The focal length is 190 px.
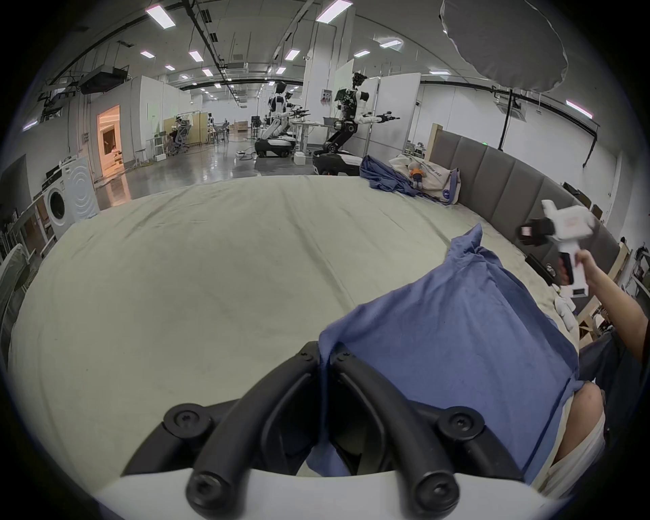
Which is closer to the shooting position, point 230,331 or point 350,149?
point 230,331

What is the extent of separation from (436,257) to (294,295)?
330mm

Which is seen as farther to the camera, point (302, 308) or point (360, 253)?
point (360, 253)

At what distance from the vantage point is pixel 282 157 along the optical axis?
340.9cm

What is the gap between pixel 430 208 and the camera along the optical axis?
66.2 centimetres

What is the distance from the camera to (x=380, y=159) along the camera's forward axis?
2.793 m

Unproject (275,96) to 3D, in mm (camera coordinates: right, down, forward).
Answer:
(-911, -3020, 2601)

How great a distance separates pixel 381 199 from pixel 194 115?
7498 millimetres

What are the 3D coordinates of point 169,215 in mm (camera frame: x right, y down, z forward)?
(-428, -124, 405)

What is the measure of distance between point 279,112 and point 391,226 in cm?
371.6

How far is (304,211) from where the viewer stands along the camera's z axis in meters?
0.484

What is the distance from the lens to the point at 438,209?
2.187 ft

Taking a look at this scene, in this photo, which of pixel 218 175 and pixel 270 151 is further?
pixel 270 151

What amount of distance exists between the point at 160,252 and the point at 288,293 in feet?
0.945

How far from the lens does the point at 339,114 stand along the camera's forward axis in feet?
7.234

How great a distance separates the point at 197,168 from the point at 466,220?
158.42 inches

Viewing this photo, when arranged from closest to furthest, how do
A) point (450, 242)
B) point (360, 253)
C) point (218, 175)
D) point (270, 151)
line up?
point (360, 253), point (450, 242), point (218, 175), point (270, 151)

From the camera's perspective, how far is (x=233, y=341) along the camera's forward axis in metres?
0.199

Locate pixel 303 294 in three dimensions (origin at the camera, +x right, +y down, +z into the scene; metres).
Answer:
(-0.031, 0.048, 0.272)

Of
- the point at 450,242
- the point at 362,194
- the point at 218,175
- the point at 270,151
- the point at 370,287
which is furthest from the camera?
the point at 270,151

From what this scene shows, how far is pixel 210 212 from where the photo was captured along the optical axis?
0.435 meters

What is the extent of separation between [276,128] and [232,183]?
138.46 inches

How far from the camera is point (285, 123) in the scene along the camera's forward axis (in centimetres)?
320.6
